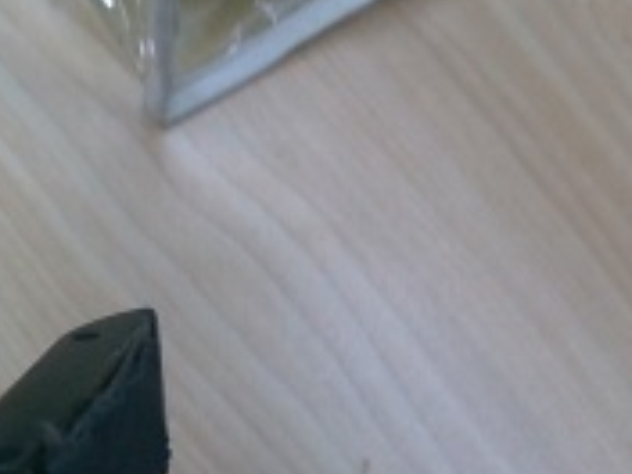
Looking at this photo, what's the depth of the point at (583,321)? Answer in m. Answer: Estimated at 0.255 m.
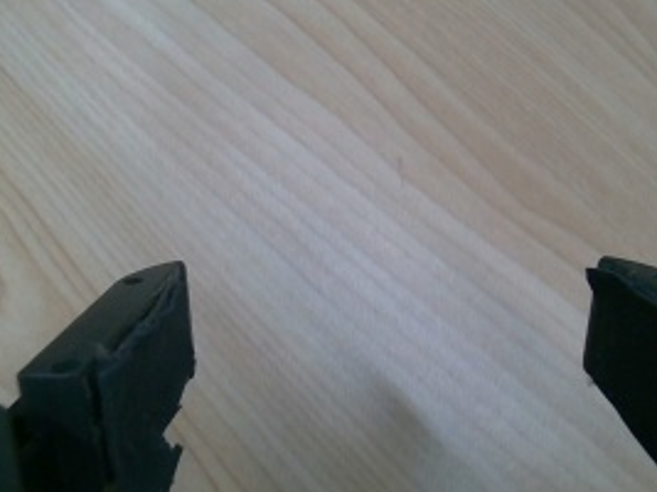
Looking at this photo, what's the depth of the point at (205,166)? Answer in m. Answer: Estimated at 0.144 m.
